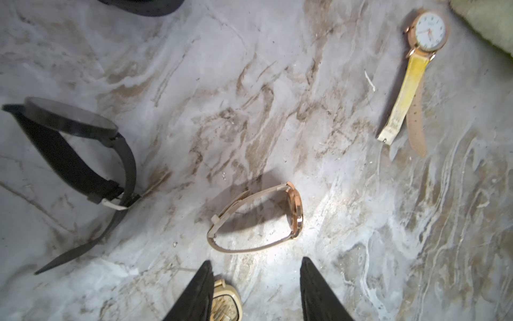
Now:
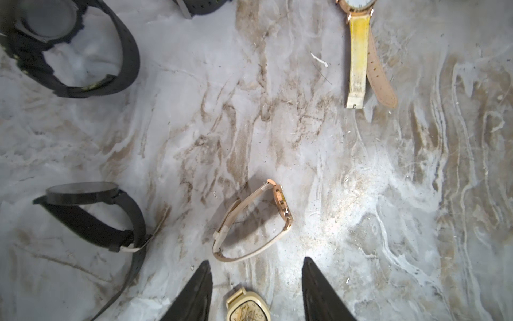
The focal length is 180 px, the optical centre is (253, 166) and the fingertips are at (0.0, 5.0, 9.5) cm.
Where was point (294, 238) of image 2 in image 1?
[288, 245]
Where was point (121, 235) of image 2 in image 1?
[105, 185]
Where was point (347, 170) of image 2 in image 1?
[357, 198]
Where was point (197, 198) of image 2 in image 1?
[204, 173]
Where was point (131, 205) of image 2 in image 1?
[128, 155]
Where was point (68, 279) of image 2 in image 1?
[16, 213]
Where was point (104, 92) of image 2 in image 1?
[133, 9]
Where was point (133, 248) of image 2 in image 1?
[118, 206]
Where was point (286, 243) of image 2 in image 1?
[279, 248]
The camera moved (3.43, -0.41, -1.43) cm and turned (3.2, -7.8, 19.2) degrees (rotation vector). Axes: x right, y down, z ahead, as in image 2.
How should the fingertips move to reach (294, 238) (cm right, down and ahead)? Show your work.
Same point in image 1: (288, 245)
Lens distortion: small
Corrected for the turn = (288, 245) rotated by (-3.2, 7.8, -19.2) degrees = (343, 240)
Parallax in x = 343 - 294 = 49 px
Pixels from centre = 343 - 253 = 90 px
Depth = (focal length * move right - pixels from centre * move ahead) / parallax = (180 * 3.43 - 90 * (-1.43)) / 49 = (617.4 - (-128.7)) / 49 = 746.1 / 49 = 15.2 cm
Right of the camera: about 3.5 cm
Down from the camera: about 5.6 cm
Offset = (right, down, depth) - fingertips = (3.5, 5.6, 15.2) - (0.0, 5.0, 9.5) = (3.5, 0.6, 5.7) cm
Between the fingers? no
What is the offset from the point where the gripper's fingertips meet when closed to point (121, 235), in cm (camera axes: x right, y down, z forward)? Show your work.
Same point in image 1: (105, 185)
Lens distortion: small
Corrected for the turn = (105, 185) rotated by (-3.2, 7.8, -19.2) degrees = (155, 233)
Parallax in x = 155 - 121 = 34 px
Pixels from centre = 155 - 253 = -98 px
Depth = (focal length * move right - pixels from centre * move ahead) / parallax = (180 * 3.43 - (-98) * (-1.43)) / 34 = (617.4 - 140.14) / 34 = 477.26 / 34 = 14.0 cm
Right of the camera: about -10.3 cm
Down from the camera: about 5.0 cm
Offset = (right, down, depth) - fingertips = (-10.3, 5.0, 14.0) - (0.0, 5.0, 9.5) = (-10.3, 0.0, 4.5) cm
Between the fingers? no
